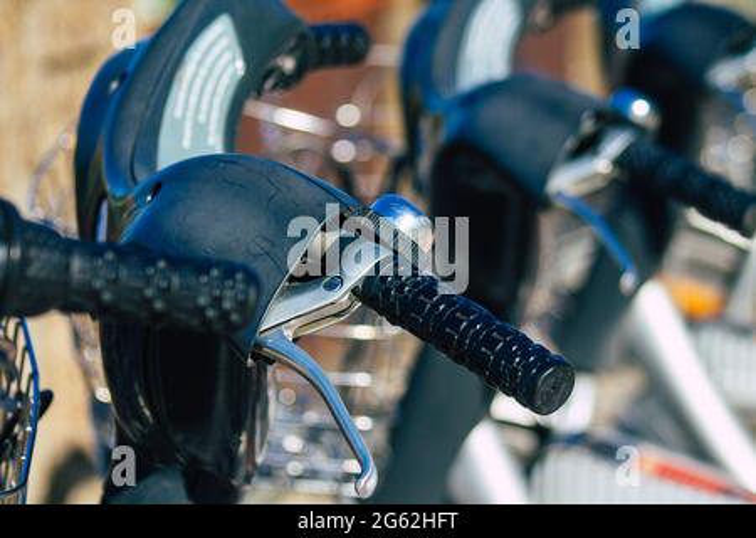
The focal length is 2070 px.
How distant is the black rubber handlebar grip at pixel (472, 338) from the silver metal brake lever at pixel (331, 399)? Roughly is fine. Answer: about 7 cm
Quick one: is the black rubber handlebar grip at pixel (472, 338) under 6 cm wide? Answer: yes
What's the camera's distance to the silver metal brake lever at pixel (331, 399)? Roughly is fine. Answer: about 95 cm
